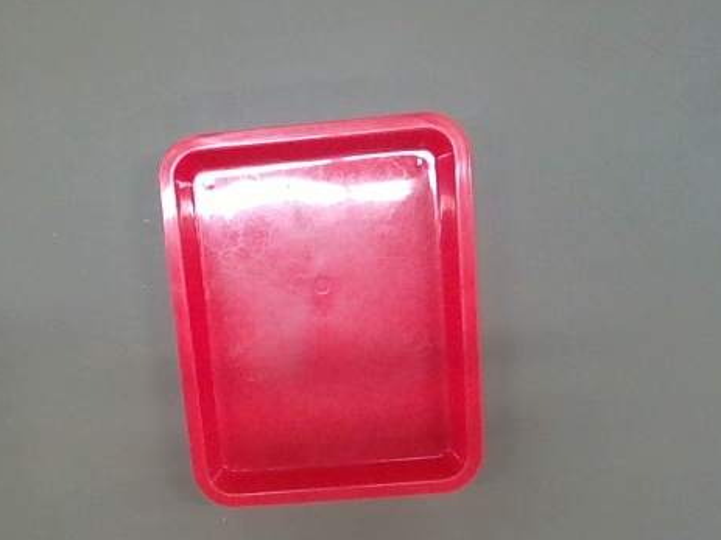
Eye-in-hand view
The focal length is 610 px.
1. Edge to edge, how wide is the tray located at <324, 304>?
Looks like 0.265 meters.
